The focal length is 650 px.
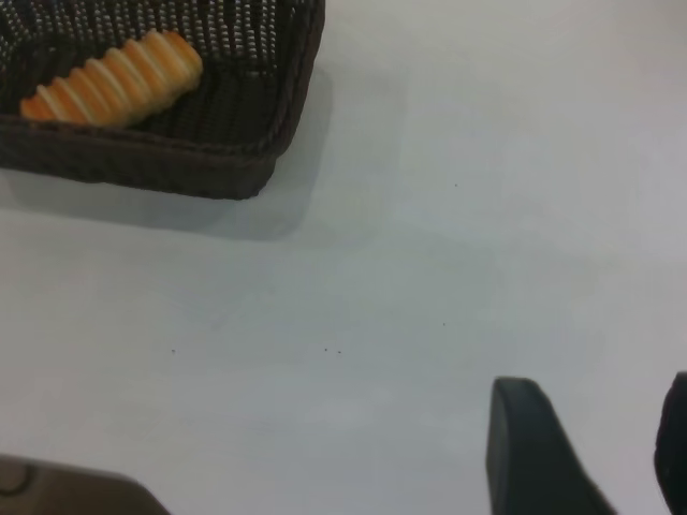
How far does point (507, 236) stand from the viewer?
512 mm

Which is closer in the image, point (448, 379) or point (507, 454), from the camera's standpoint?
point (507, 454)

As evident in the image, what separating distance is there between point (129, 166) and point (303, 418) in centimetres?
22.1

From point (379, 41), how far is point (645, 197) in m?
0.279

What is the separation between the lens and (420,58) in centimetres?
61.4

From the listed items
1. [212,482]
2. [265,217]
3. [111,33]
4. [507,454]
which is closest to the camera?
[507,454]

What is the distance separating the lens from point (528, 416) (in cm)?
10.7

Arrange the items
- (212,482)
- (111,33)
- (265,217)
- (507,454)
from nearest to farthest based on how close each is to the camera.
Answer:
(507,454) → (212,482) → (265,217) → (111,33)

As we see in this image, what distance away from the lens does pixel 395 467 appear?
0.421 metres

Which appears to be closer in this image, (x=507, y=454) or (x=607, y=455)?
(x=507, y=454)

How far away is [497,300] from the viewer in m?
0.483

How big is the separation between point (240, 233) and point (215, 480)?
0.616ft

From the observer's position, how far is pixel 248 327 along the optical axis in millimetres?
471

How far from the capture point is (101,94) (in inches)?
20.63

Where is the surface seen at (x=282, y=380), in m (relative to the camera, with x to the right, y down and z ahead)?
(-0.038, 0.081, 0.451)

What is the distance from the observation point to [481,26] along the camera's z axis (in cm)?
63.6

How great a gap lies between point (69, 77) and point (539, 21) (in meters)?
0.435

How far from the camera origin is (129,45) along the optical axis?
552mm

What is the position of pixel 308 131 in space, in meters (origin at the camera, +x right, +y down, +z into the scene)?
(-0.025, -0.115, 0.567)

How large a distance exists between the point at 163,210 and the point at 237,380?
0.159 metres

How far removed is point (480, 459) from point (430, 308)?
11.1cm

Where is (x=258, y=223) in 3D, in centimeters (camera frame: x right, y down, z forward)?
(-6.3, -3.1, 51.8)

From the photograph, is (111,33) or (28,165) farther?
(111,33)
